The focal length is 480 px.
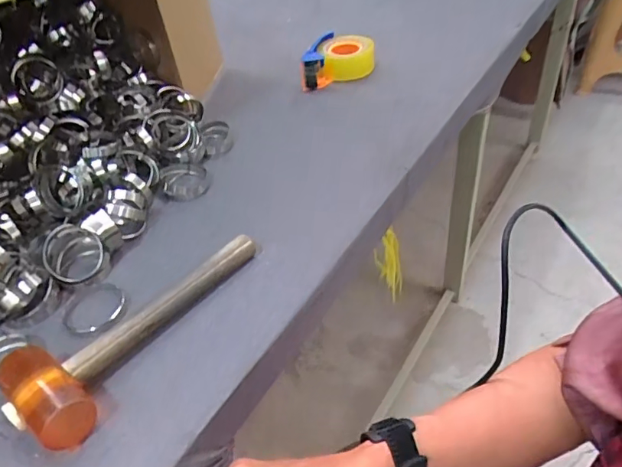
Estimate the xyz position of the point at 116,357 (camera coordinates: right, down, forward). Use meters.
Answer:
(-0.196, 0.126, 0.488)

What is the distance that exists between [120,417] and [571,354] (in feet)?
1.326

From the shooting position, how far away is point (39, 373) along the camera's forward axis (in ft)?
1.509

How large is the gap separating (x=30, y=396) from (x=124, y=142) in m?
0.421

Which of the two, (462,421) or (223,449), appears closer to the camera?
(462,421)

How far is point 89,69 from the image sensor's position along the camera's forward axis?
84.9 centimetres

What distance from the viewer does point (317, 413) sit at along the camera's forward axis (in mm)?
1204

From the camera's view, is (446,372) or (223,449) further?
(446,372)

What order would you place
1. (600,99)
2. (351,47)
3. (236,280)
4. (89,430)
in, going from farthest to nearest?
(600,99) > (351,47) > (236,280) > (89,430)

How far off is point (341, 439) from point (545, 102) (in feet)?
5.116

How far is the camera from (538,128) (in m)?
1.944

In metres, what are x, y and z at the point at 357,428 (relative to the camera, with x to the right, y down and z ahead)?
(0.115, 0.482, 1.202)

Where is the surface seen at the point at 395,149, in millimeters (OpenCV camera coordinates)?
(198, -198, 1143)

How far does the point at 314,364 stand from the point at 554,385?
969mm

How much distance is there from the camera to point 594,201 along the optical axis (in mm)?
1784

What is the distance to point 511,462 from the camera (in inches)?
14.63

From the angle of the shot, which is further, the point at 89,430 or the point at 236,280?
the point at 236,280

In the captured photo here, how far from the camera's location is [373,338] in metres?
1.359

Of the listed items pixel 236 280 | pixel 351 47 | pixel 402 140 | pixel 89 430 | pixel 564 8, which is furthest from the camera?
pixel 564 8

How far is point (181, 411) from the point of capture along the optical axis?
0.465m

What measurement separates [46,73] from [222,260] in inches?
17.73

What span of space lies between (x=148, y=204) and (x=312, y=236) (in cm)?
58.0

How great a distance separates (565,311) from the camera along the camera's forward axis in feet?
4.454
